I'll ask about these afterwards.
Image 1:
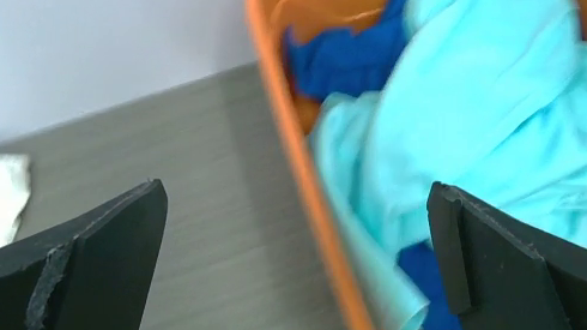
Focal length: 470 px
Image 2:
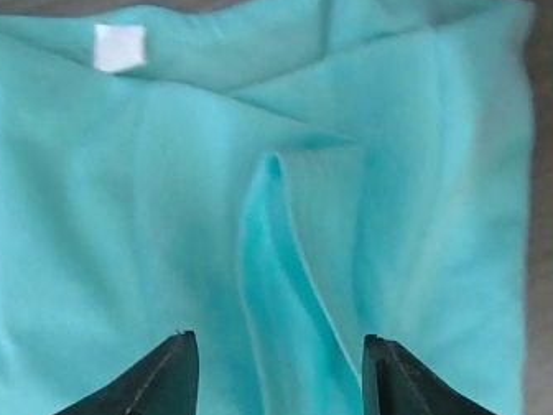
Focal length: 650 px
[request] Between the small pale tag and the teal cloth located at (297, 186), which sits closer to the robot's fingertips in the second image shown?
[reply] The teal cloth.
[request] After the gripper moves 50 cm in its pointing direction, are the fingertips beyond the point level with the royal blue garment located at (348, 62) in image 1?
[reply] Yes.
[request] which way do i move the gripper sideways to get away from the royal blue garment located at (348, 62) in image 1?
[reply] Left.
